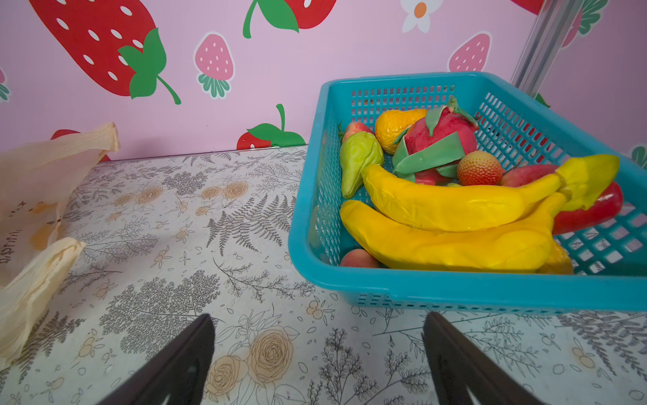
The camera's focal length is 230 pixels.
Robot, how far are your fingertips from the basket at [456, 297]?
Approx. 3.0 inches.
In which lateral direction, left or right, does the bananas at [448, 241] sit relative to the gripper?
Right.
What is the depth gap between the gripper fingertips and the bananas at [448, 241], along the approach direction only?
Approx. 2.7 inches.
